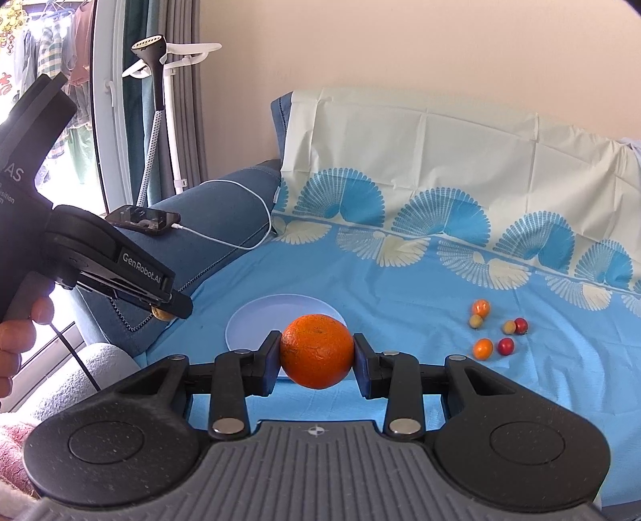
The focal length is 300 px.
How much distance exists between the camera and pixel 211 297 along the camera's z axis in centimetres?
56.4

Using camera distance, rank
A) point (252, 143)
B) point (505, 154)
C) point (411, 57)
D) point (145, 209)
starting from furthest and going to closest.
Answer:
point (252, 143) → point (411, 57) → point (505, 154) → point (145, 209)

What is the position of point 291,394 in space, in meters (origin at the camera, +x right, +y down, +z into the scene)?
(-0.036, 0.168, 0.376)

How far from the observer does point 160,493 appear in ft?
0.11

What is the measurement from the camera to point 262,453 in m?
0.05

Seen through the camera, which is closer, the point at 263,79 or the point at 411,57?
the point at 411,57

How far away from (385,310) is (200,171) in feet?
3.21

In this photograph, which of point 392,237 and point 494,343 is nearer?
point 494,343

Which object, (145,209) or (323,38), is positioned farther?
(323,38)

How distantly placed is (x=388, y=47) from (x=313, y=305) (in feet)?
2.55

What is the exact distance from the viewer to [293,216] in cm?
84.0

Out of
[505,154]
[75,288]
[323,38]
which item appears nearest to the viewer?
[75,288]

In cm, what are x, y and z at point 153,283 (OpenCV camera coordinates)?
(-8.5, 0.7, 13.9)

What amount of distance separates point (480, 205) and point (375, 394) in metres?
0.75

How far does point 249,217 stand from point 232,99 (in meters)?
0.60

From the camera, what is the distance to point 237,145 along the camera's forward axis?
3.543ft

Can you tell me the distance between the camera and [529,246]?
0.63 meters

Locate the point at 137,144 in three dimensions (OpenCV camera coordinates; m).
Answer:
(-0.667, -0.459, 0.892)

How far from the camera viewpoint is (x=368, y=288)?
605 millimetres

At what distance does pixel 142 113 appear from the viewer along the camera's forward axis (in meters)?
0.84

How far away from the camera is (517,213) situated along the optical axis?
2.072ft

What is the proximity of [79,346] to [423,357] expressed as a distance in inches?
48.31

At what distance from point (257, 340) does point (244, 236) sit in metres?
0.32
